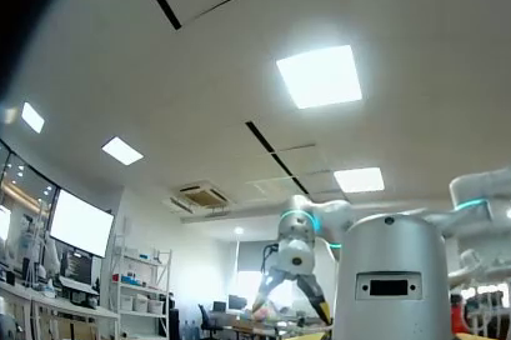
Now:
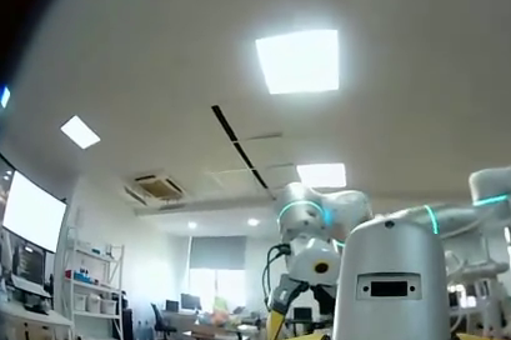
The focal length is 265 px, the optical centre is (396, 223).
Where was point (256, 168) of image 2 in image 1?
[296, 175]
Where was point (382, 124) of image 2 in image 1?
[410, 128]
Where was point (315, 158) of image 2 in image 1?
[350, 164]
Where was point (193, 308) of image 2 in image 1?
[240, 308]
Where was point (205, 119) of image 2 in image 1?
[240, 134]
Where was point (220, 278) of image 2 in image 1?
hidden
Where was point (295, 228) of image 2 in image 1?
[285, 232]
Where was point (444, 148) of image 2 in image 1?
[474, 147]
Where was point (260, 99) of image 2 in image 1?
[289, 113]
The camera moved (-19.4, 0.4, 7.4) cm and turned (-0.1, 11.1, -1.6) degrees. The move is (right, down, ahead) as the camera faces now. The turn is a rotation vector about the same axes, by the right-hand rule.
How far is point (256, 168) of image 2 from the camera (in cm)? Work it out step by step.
In image 1: (296, 175)
Lens distortion: too large to triangulate
Depth by eye ≈ 292.6 cm
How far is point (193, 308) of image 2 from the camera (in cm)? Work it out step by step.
In image 1: (240, 308)
Lens distortion: too large to triangulate
Depth by eye ≈ 393.5 cm
